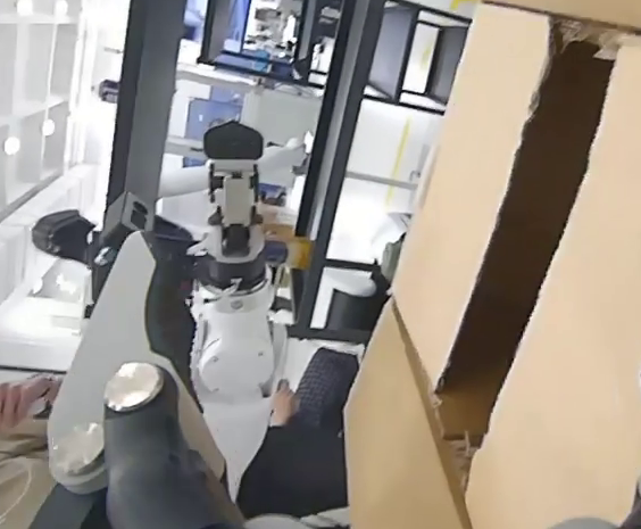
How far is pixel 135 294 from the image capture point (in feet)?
0.339

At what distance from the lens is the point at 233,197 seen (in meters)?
0.566

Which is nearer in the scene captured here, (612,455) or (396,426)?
(612,455)

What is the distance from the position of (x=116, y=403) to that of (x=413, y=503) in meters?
0.269

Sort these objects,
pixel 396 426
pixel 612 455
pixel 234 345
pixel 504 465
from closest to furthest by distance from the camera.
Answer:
pixel 612 455
pixel 504 465
pixel 396 426
pixel 234 345

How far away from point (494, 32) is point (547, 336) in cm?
18.0

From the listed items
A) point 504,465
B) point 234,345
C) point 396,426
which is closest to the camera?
point 504,465

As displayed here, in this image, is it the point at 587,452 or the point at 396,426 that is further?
the point at 396,426

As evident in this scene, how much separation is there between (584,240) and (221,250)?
41.8 cm

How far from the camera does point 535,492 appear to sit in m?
0.217

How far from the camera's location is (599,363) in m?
0.183

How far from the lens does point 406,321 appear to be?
394mm

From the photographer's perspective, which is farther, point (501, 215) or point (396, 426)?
point (396, 426)

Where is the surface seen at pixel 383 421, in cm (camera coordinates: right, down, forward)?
(4.0, 10.7, 38.6)

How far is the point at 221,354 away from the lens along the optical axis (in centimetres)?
62.2

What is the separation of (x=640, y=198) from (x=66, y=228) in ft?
6.372

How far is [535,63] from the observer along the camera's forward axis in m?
0.240

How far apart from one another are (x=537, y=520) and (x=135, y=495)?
0.607ft

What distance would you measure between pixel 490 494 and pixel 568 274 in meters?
0.109

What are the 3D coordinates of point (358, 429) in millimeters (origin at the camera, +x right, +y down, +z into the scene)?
(27, 124, 435)

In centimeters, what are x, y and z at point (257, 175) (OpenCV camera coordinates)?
(-6.8, -8.4, 59.2)

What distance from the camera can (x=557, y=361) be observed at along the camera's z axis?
208 mm

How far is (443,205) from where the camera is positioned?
0.350 meters
